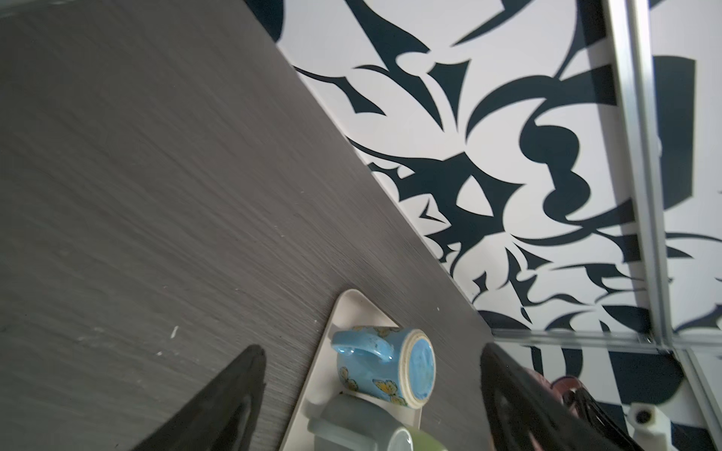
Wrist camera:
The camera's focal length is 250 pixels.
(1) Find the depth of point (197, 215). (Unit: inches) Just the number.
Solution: 10.5
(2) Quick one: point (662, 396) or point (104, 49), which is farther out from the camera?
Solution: point (662, 396)
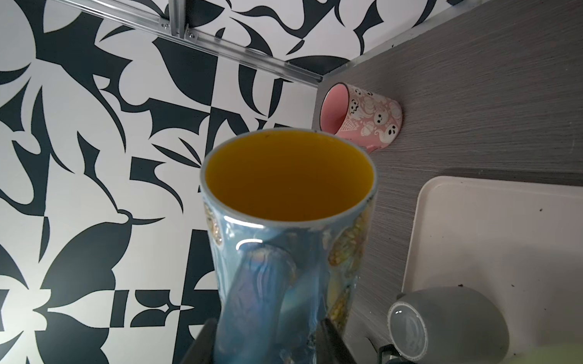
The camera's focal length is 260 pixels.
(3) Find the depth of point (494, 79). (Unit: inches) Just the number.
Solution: 13.3
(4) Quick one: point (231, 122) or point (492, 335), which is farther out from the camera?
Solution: point (231, 122)
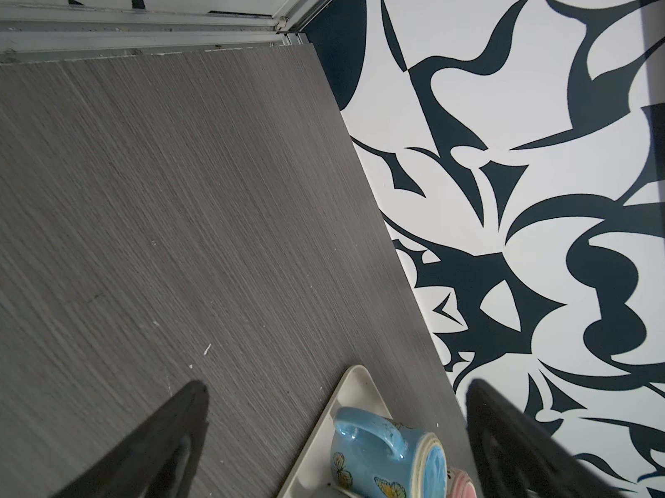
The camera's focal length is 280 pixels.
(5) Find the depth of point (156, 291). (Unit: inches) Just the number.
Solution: 9.1
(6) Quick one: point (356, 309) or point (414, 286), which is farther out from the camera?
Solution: point (414, 286)
